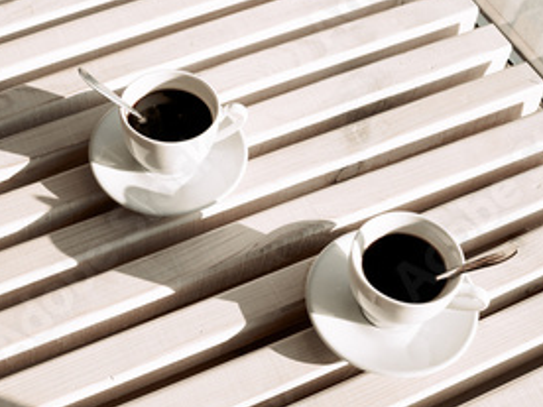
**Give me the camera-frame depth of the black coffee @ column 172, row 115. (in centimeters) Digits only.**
98.8

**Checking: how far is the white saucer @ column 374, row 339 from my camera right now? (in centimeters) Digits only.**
94.8

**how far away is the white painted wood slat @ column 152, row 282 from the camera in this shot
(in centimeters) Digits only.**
100.4

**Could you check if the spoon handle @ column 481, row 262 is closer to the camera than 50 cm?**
No

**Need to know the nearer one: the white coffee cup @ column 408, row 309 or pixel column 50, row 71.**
white coffee cup @ column 408, row 309

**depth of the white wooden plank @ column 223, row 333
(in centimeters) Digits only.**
98.5

